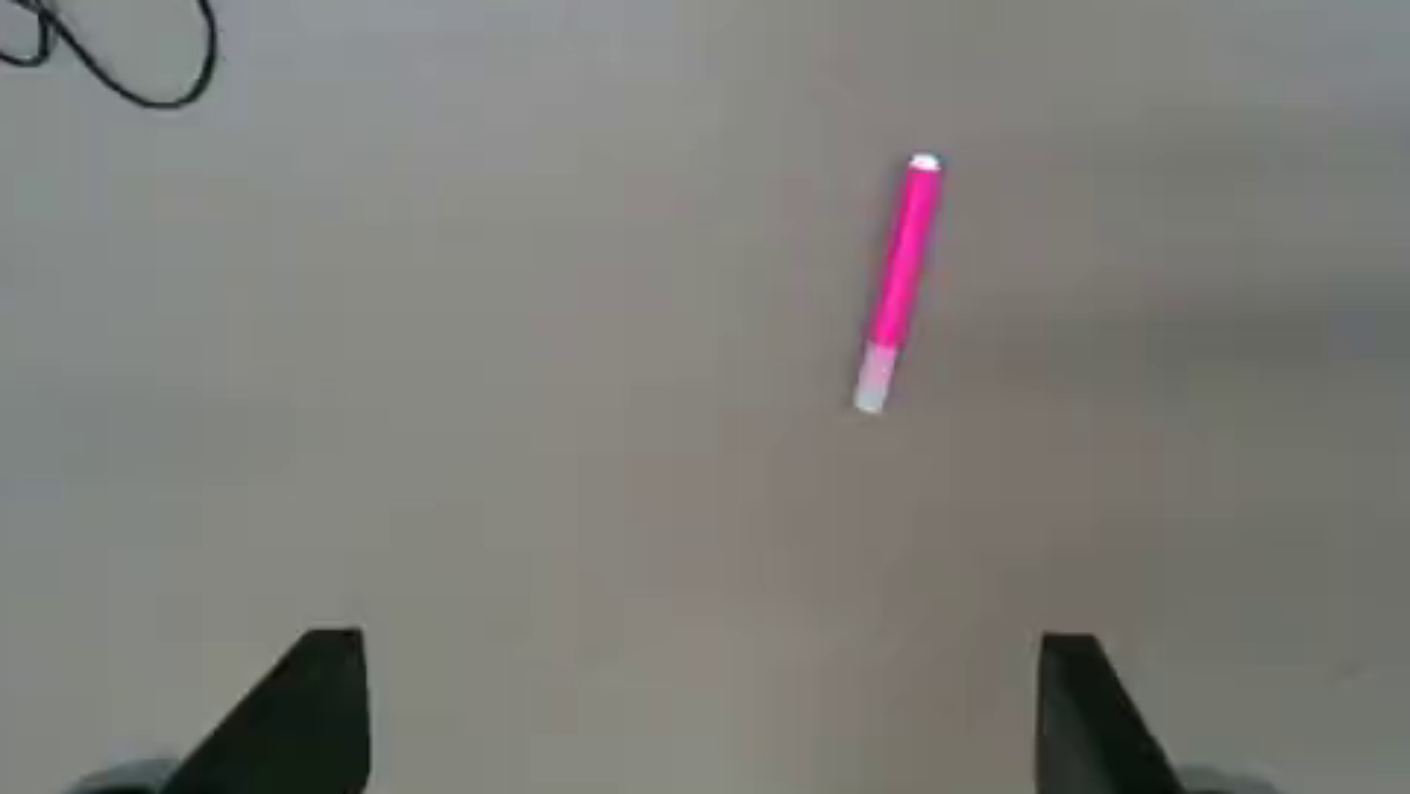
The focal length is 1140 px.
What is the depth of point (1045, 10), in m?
0.546
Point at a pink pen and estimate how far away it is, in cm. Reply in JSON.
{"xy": [892, 317], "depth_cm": 56.6}
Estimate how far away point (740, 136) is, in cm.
56.6
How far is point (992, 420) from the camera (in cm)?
58.4
